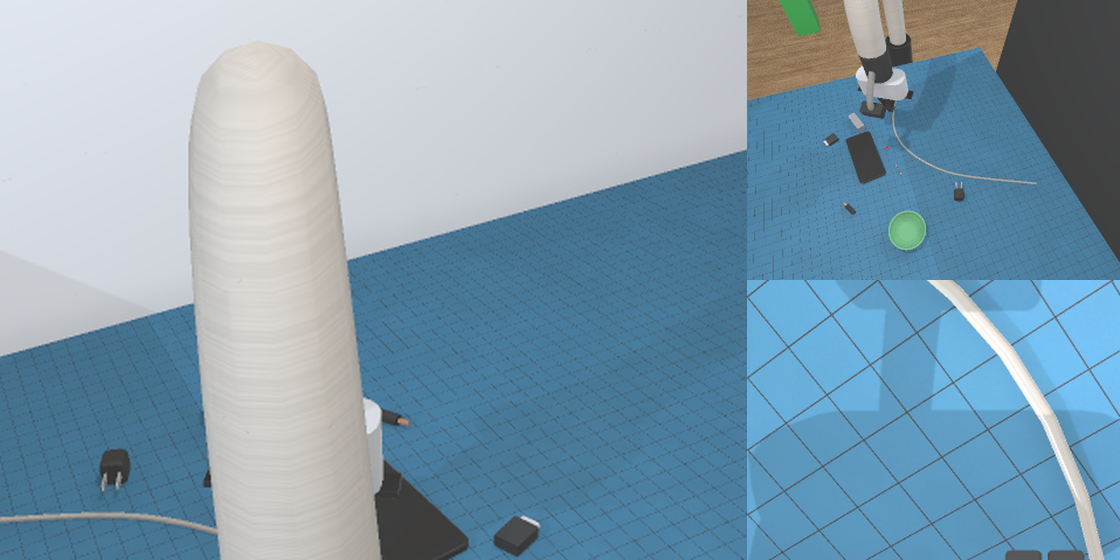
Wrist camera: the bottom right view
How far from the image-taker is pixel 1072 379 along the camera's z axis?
134 mm

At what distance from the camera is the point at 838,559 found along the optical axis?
7.30 inches

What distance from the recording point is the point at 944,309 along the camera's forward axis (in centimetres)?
13.7

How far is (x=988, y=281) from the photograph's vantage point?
130mm

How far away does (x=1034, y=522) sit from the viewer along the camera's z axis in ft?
0.517

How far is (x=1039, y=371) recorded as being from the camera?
136 millimetres
